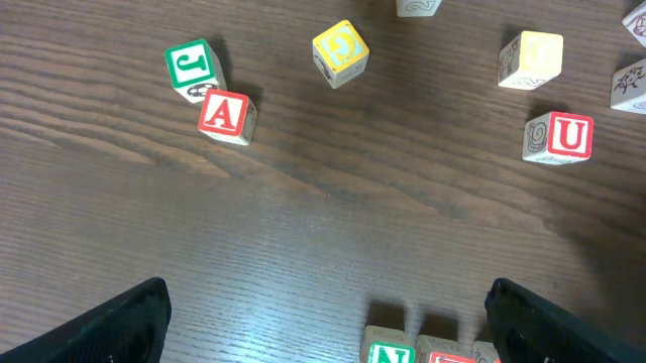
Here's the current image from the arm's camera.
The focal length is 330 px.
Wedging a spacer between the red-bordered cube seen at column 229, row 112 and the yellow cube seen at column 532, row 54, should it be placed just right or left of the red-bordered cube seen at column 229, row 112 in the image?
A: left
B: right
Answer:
B
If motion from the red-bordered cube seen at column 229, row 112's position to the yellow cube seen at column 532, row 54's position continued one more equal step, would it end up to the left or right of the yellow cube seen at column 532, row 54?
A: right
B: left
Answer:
A
